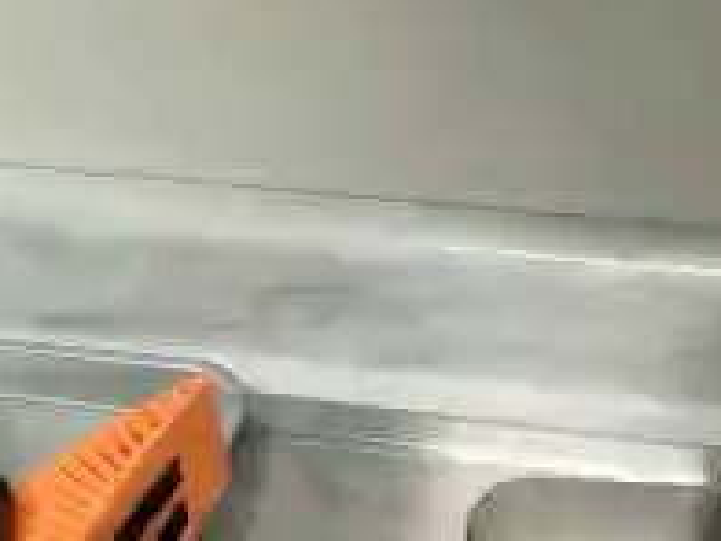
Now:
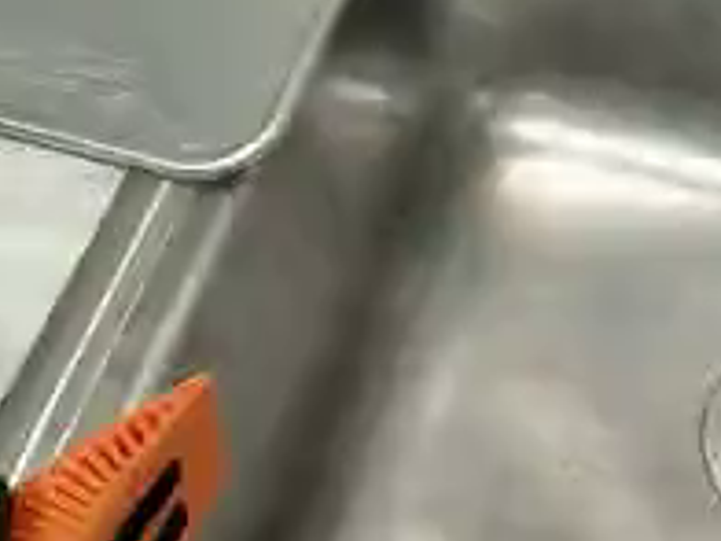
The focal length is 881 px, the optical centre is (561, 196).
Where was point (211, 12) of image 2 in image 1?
out of view
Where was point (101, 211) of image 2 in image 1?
out of view
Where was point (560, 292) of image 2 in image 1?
out of view
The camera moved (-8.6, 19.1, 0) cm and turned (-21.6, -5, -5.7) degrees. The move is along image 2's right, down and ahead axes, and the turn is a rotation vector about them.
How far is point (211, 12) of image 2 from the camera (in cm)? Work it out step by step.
In image 1: out of view, so can't triangulate
Estimated depth ~ 38.0 cm
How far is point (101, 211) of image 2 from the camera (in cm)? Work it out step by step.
In image 1: out of view, so can't triangulate
Estimated depth ~ 35.0 cm
